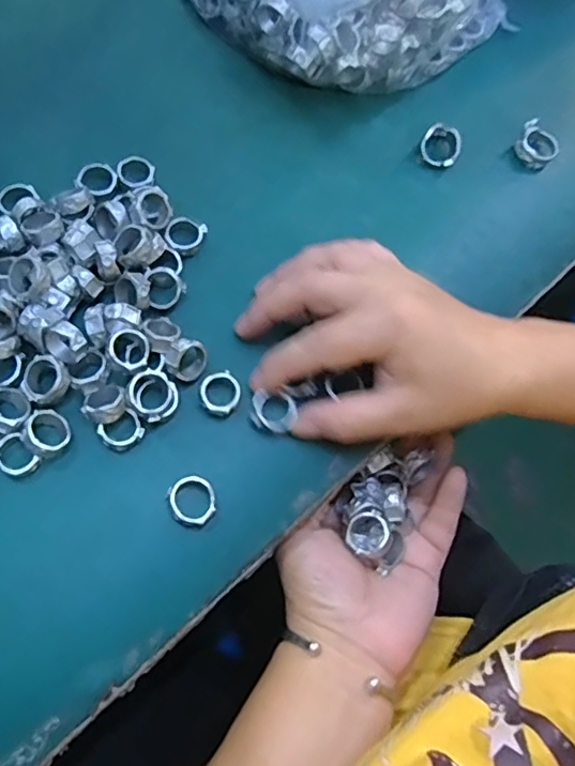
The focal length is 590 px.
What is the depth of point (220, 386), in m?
0.302
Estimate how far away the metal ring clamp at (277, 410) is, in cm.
30.3
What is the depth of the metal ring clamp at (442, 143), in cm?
38.0
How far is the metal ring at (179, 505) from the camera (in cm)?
28.5
